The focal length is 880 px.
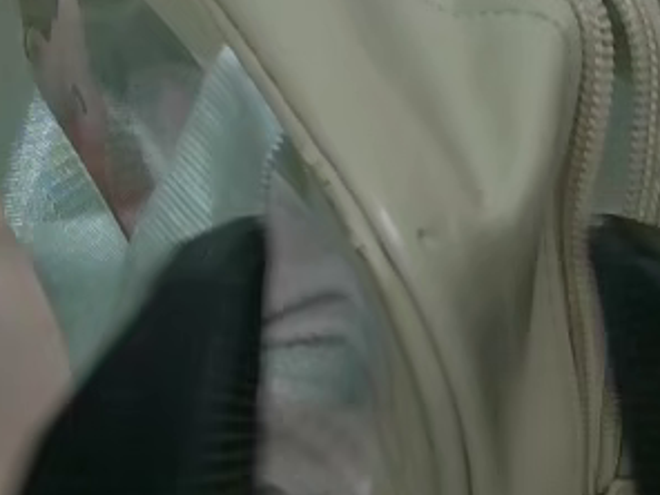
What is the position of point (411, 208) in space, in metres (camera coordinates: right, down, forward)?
(0.008, -0.004, 0.091)

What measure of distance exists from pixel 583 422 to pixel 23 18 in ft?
0.58

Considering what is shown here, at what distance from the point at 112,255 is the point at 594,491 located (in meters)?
0.14

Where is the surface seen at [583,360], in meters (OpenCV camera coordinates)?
(0.030, 0.013, 0.106)

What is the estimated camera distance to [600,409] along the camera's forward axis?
109 millimetres

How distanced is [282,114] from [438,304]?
0.03m

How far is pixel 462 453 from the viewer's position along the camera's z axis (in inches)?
3.79

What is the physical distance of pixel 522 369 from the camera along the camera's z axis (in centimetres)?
10.1

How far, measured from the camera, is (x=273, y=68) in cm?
10.7

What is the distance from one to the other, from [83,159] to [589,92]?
0.473 feet

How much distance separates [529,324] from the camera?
0.10 meters

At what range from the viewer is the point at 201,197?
0.13 meters

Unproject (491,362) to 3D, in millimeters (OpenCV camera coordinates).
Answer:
(17, 12, 96)

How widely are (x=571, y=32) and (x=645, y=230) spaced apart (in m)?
0.03

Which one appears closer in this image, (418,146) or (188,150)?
(418,146)

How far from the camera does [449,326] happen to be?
90mm

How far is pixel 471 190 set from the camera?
0.09 meters

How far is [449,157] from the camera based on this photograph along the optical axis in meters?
0.10

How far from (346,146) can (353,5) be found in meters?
0.03
